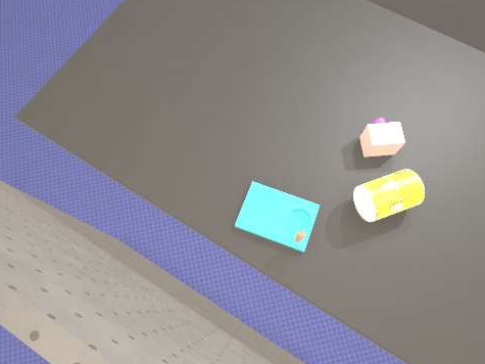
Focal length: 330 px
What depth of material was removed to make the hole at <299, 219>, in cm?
1 centimeter
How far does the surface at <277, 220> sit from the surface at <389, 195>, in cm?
21 centimeters
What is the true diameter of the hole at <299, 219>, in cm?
5 centimeters
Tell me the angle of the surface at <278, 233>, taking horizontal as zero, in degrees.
1 deg
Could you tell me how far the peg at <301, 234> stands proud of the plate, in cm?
4 centimeters
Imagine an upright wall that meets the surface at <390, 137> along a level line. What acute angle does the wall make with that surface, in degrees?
90 deg
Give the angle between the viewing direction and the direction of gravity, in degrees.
22 deg
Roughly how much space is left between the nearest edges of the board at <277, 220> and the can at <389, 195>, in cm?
7 centimeters
